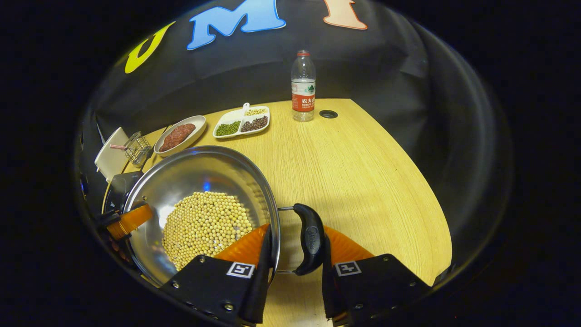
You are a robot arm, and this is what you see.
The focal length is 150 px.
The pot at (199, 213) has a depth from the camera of 18.4 centimeters.
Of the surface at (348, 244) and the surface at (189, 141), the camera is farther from the surface at (189, 141).
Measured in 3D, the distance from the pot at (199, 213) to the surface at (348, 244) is 20.8 centimeters.
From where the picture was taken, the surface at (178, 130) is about 36.6 centimeters away.
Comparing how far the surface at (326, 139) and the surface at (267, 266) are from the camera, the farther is the surface at (326, 139).
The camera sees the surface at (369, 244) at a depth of 15.7 centimeters.
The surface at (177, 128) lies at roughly 36.7 centimeters from the camera.
